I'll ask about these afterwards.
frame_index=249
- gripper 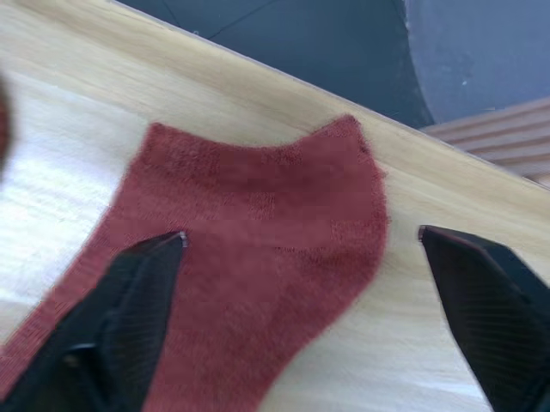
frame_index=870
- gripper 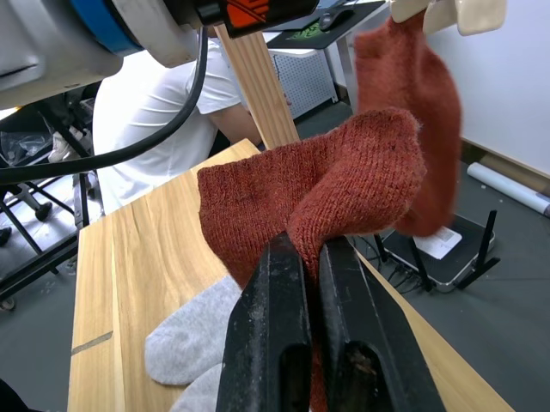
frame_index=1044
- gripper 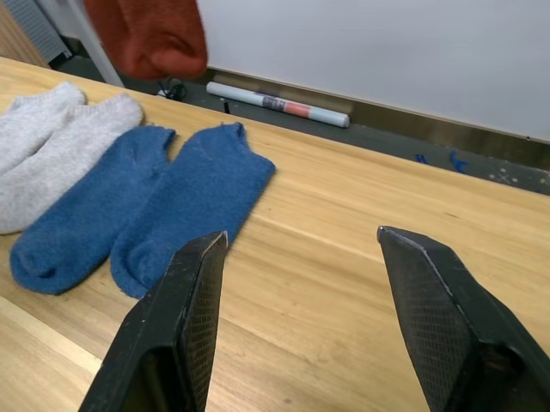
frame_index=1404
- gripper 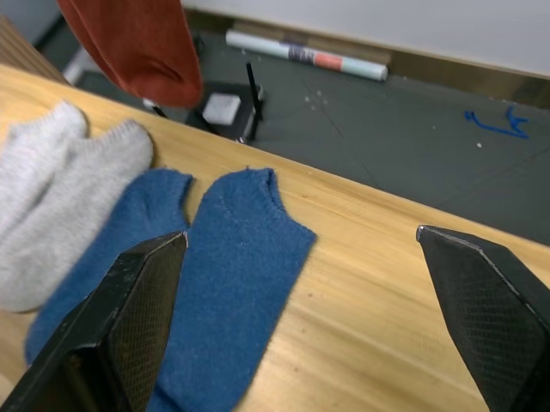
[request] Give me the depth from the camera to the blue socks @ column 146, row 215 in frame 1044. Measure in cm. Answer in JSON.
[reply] {"estimate_cm": 27.6}
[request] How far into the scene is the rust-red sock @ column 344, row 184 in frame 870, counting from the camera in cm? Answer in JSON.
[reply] {"estimate_cm": 9.0}
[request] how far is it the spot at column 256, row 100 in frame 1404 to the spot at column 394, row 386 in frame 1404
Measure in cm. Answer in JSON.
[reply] {"estimate_cm": 97.8}
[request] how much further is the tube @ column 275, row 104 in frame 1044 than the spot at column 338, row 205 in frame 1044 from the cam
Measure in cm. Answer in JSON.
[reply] {"estimate_cm": 98.9}
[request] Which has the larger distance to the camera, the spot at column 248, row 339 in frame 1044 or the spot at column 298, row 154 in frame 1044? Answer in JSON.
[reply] {"estimate": "spot at column 298, row 154 in frame 1044"}
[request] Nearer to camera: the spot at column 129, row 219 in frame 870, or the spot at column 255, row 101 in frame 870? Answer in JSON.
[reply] {"estimate": "spot at column 255, row 101 in frame 870"}
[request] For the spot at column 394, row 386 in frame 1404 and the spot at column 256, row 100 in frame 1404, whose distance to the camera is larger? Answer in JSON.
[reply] {"estimate": "spot at column 256, row 100 in frame 1404"}
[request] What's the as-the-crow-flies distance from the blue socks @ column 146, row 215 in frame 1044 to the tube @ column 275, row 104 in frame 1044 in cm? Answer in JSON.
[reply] {"estimate_cm": 107.1}
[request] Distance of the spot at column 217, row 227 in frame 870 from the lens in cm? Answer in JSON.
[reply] {"estimate_cm": 11.2}
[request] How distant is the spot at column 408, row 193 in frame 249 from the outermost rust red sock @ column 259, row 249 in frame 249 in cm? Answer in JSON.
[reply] {"estimate_cm": 6.9}
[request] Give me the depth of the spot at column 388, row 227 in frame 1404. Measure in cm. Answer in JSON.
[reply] {"estimate_cm": 24.1}
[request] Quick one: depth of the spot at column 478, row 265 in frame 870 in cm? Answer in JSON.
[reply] {"estimate_cm": 87.1}
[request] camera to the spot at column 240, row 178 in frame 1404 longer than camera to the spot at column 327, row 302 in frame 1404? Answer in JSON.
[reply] {"estimate": true}
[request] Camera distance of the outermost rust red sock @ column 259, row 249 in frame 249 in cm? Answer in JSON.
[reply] {"estimate_cm": 11.6}
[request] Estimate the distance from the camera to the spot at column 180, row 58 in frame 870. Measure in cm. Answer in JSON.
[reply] {"estimate_cm": 12.1}
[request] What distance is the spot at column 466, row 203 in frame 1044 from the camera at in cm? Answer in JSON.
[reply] {"estimate_cm": 26.3}
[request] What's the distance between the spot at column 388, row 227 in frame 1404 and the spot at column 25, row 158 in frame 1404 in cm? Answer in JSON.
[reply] {"estimate_cm": 34.8}
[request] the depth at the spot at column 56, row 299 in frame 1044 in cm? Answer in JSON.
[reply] {"estimate_cm": 25.5}
